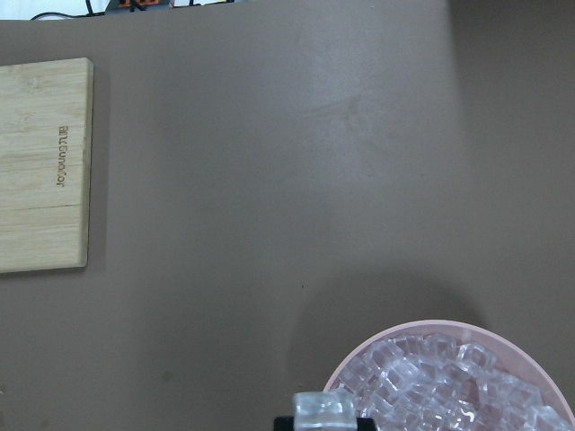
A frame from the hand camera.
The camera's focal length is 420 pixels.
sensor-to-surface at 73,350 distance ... 42.6cm.
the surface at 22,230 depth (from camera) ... 43.9cm.
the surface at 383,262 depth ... 42.8cm.
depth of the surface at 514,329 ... 40.7cm.
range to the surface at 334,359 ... 41.0cm.
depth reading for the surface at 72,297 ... 43.7cm.
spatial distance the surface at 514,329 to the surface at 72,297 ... 45.1cm.
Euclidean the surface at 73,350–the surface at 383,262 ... 33.1cm.
